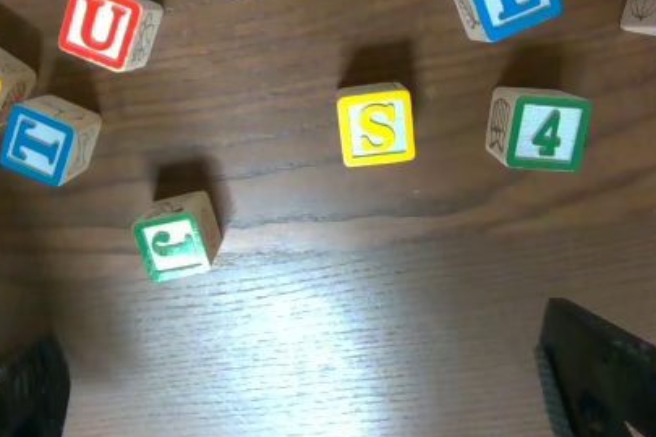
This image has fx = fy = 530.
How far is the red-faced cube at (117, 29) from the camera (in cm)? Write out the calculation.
Real span ≈ 3.7 cm
Endpoints: (66, 14), (153, 40)
Span in the image = √((153 - 66)² + (40 - 14)²) = 91 px
Distance from the camera = focal length × real span / span in the image = 530 × 3.7 / 91 = 21.5 cm
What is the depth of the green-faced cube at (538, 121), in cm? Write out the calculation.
Real span ≈ 3.2 cm
Endpoints: (533, 168), (542, 90)
Span in the image = √((542 - 533)² + (168 - 90)²) = 79 px
Distance from the camera = focal length × real span / span in the image = 530 × 3.2 / 79 = 21.5 cm
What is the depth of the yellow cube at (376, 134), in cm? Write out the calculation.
Real span ≈ 3.3 cm
Endpoints: (371, 84), (380, 163)
Span in the image = √((380 - 371)² + (163 - 84)²) = 80 px
Distance from the camera = focal length × real span / span in the image = 530 × 3.3 / 80 = 21.9 cm
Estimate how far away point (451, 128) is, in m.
0.246
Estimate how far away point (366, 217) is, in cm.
26.1
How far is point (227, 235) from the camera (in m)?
0.270
